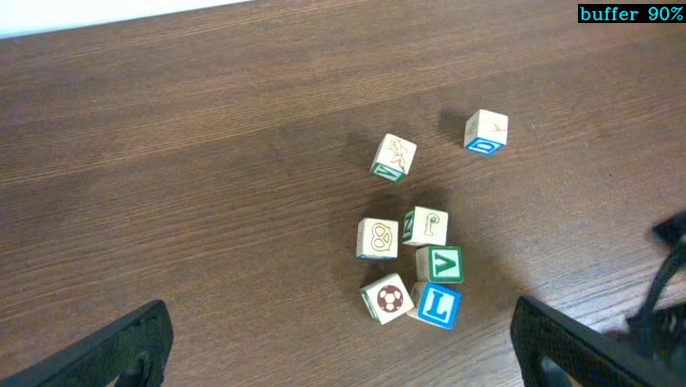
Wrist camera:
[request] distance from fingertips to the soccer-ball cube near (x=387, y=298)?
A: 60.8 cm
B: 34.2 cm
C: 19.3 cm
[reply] C
